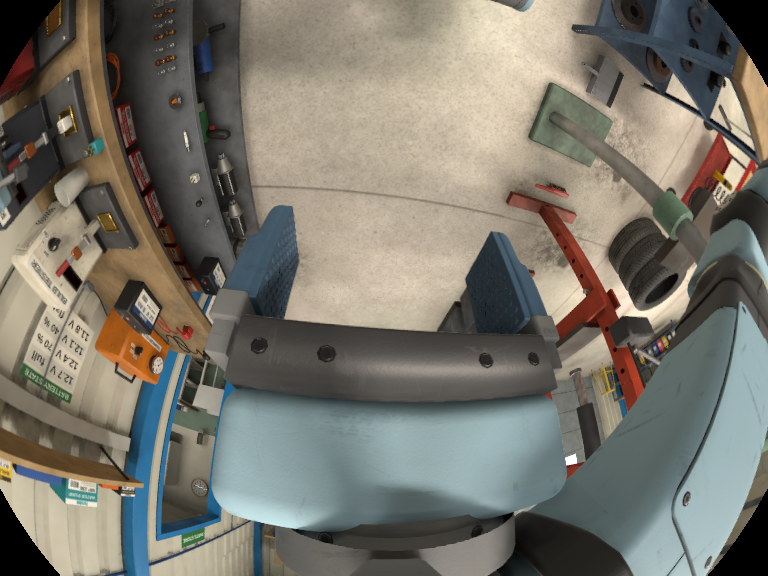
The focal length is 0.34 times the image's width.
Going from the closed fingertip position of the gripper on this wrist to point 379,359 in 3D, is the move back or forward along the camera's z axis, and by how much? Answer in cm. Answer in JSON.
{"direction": "back", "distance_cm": 6.6}

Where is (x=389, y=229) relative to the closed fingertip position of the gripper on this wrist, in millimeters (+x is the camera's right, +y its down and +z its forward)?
(31, -337, 1444)

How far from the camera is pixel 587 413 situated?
84.4 cm

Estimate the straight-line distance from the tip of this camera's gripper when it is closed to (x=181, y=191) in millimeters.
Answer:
1064

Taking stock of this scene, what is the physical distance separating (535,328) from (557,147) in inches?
57.99

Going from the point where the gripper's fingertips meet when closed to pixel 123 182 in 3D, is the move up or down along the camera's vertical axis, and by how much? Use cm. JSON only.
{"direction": "up", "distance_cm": 21.2}

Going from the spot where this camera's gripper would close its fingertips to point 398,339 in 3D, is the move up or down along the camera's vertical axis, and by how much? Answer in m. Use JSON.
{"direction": "down", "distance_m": 0.035}

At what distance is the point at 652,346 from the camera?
3.201 m

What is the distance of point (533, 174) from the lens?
1217mm

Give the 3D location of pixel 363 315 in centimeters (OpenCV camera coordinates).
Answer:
(-18.4, 24.7, 233.4)

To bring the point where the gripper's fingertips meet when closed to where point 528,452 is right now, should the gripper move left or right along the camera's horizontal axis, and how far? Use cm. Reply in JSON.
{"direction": "right", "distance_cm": 3.4}

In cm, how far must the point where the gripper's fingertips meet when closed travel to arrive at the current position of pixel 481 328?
6.2

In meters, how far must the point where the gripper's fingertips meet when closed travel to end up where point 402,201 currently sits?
1.369

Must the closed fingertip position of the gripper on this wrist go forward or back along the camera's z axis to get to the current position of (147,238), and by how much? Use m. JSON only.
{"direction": "forward", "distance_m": 0.334}

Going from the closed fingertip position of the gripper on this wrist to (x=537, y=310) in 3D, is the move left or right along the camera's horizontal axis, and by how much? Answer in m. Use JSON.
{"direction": "right", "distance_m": 0.057}

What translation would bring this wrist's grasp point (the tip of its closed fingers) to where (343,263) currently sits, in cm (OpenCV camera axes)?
(-28.7, -15.0, 167.9)

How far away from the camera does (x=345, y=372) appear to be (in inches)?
2.36

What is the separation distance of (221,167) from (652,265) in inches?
104.82

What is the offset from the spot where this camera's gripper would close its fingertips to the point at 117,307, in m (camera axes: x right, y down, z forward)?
(-0.827, 0.082, 0.374)

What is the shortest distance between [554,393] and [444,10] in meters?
5.978
